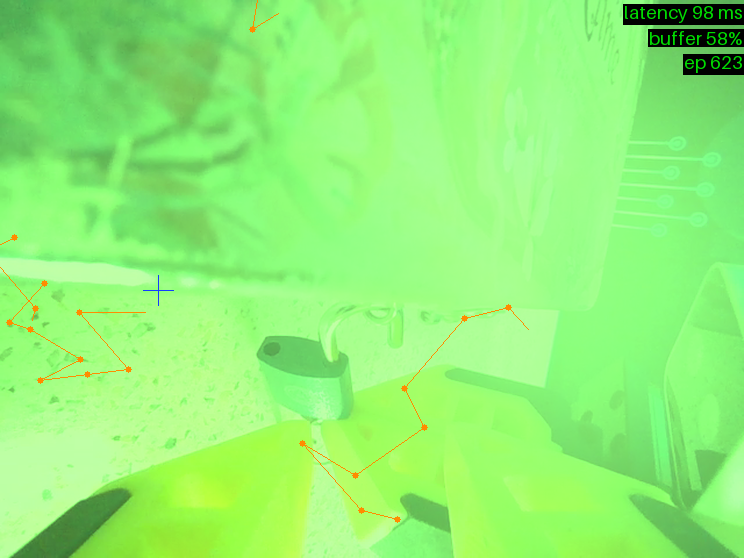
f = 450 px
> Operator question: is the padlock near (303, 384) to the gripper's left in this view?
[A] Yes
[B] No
[A] Yes
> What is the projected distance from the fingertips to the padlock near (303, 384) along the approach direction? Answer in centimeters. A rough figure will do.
3 cm
